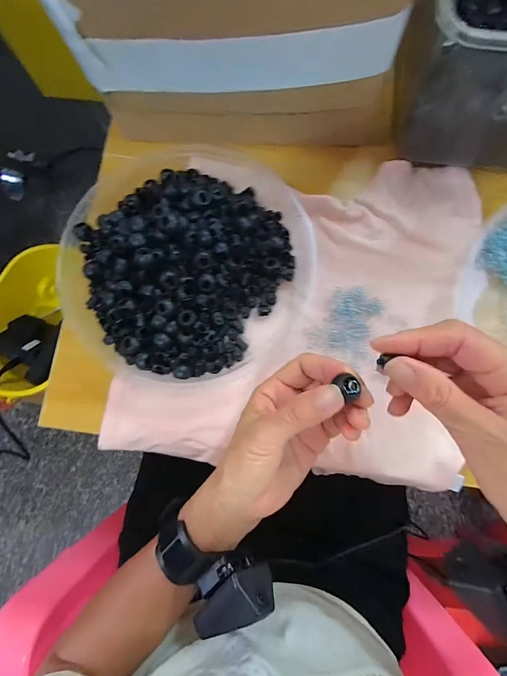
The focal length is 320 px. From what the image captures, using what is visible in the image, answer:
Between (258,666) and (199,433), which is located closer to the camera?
(258,666)

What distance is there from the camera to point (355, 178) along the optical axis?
374mm

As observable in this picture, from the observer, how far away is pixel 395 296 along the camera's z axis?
1.057 feet

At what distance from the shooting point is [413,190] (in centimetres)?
33.9

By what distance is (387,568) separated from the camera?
0.389 meters

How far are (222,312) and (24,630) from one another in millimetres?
354

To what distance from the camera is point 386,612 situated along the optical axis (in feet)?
1.230

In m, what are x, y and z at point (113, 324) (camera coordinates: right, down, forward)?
(-0.133, -0.013, 0.304)

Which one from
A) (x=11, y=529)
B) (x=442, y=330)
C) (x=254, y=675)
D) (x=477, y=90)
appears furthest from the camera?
(x=11, y=529)

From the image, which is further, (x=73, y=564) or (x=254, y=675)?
(x=73, y=564)

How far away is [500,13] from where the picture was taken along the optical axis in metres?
0.314

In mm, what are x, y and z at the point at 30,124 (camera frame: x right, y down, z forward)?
(-947, -909, 1359)

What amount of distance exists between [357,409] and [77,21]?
345 millimetres

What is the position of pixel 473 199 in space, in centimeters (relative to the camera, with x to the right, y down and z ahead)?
(22.7, -14.3, 33.0)

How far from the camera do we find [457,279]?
0.313 meters

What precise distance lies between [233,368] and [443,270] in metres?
0.226

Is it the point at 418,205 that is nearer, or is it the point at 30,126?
the point at 418,205

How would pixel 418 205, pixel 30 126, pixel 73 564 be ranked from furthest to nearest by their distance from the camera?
1. pixel 30 126
2. pixel 73 564
3. pixel 418 205

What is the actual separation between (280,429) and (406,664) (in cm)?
39.0

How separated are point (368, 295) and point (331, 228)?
0.258 ft

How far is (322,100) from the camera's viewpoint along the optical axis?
0.312m

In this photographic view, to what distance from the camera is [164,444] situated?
0.299 meters

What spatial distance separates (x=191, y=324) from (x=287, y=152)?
218mm
